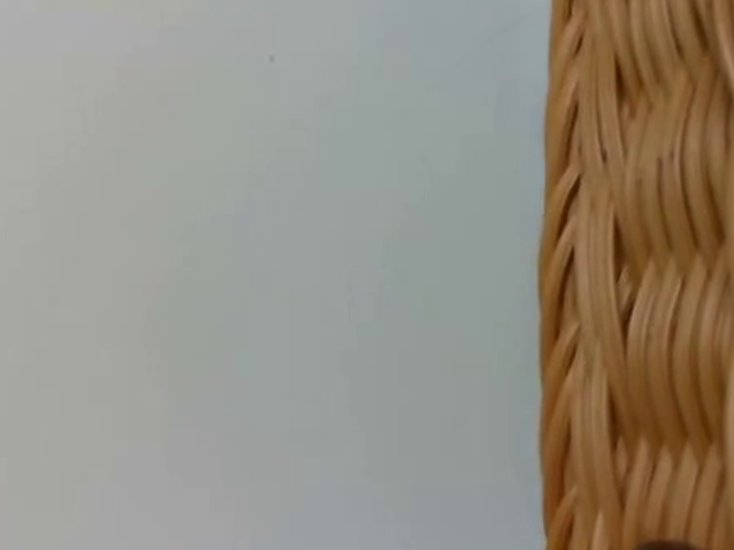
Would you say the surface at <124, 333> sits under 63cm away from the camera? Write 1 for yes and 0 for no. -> 1
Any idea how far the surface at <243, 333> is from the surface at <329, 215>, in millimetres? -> 49
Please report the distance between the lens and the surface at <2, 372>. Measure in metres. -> 0.279
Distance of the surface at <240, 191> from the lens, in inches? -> 12.6
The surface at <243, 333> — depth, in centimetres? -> 31.2
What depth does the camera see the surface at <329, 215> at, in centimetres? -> 33.3
